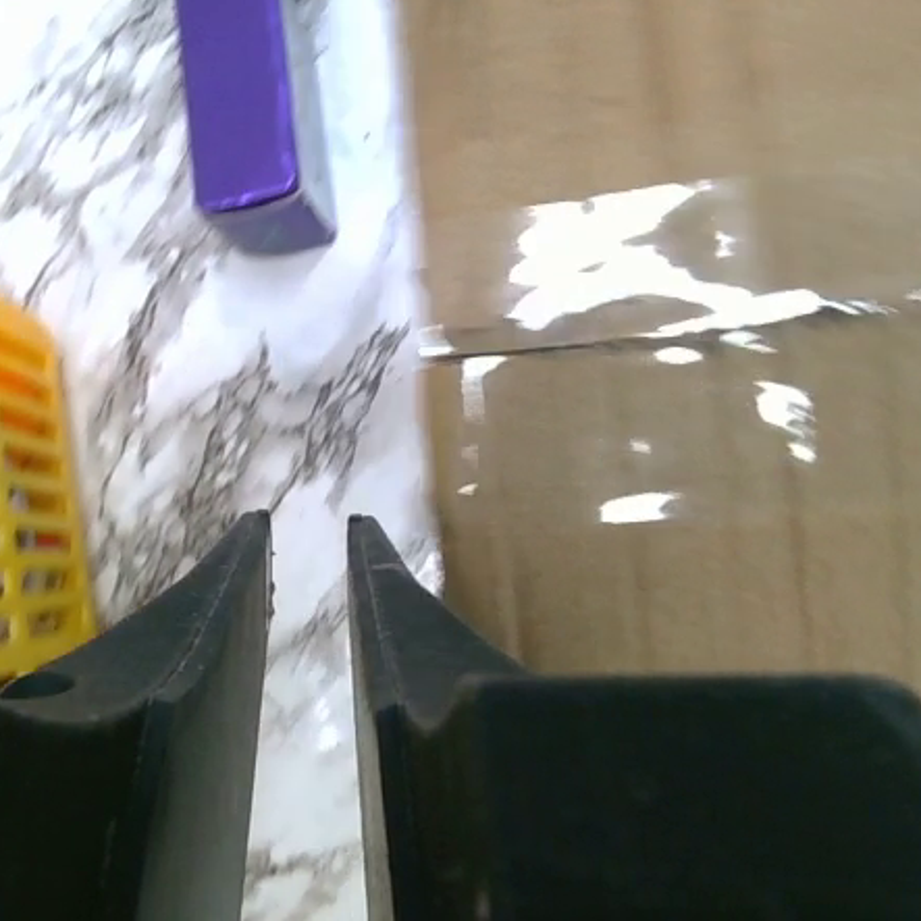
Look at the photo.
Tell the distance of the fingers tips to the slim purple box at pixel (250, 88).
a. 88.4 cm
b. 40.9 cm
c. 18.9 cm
c. 18.9 cm

